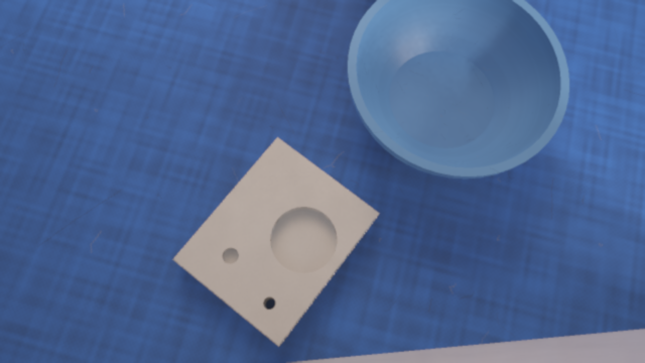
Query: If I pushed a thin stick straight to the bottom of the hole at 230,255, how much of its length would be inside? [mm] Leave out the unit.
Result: 4
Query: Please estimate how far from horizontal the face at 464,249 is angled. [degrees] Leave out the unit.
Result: 0
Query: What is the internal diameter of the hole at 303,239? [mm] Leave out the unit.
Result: 33
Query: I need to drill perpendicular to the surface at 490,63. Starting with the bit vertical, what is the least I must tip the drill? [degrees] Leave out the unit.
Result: 40
